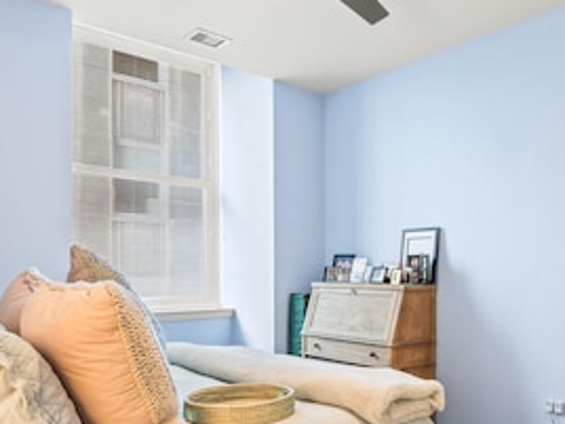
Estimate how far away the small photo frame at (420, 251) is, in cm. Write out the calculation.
Opposite edges: (420, 227), (420, 283)
Physical size ≈ 35.0 cm
Size in the image = 283 - 227 = 56 px
Focal length ≈ 580 px
Depth = focal length * physical size / size in the image = 580 * 35.0 / 56 = 362.5 cm
